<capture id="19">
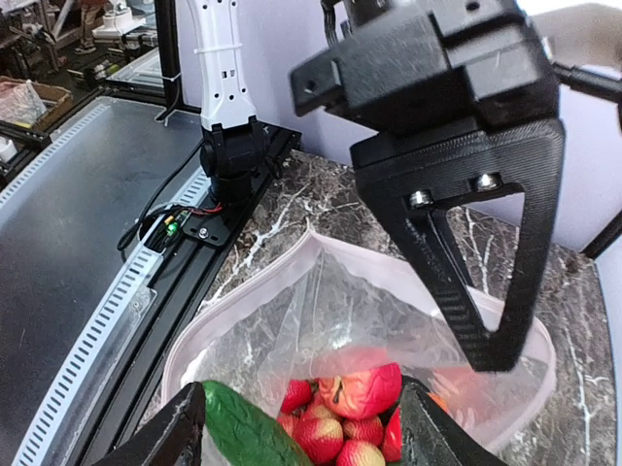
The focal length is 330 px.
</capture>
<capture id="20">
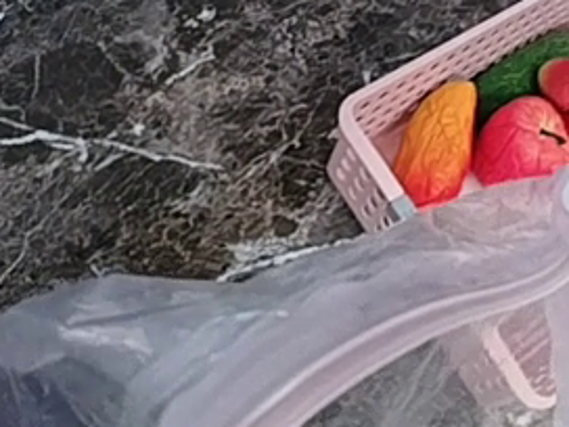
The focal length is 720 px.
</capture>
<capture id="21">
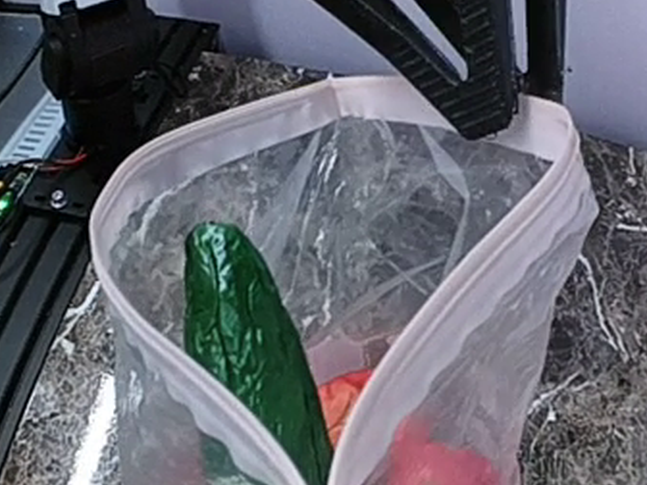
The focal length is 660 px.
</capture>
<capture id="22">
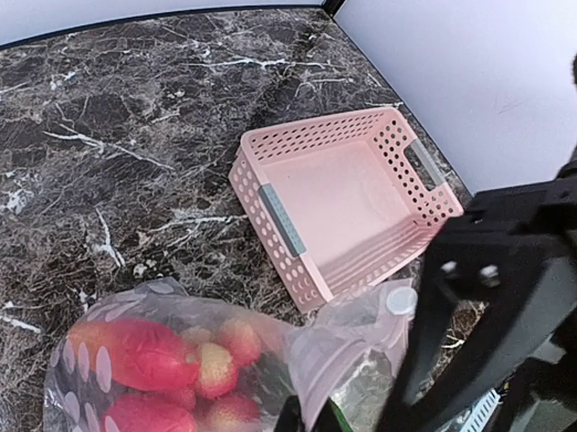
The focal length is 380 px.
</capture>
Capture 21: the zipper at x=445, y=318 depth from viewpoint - 11.6 cm
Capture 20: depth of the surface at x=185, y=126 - 48.1 cm
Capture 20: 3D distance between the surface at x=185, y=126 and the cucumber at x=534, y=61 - 26.1 cm
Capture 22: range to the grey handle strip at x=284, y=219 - 37.9 cm
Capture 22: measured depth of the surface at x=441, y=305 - 12.7 cm
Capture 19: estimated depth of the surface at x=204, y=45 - 32.8 cm
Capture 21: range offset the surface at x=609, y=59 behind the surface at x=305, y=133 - 43.2 cm
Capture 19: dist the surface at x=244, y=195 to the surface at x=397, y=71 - 43.8 cm
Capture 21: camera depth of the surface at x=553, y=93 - 17.9 cm
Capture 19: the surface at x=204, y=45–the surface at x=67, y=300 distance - 37.7 cm
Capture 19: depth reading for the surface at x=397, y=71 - 6.6 cm
